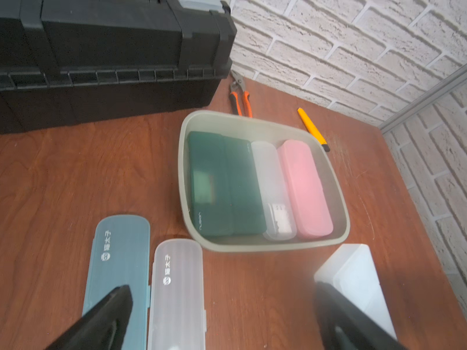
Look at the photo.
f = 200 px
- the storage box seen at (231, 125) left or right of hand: Right.
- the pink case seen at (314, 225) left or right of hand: Right.
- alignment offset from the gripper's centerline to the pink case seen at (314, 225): Right: 18.1 centimetres and down: 16.4 centimetres.
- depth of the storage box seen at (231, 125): 42.4 centimetres.
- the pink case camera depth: 39.0 centimetres.
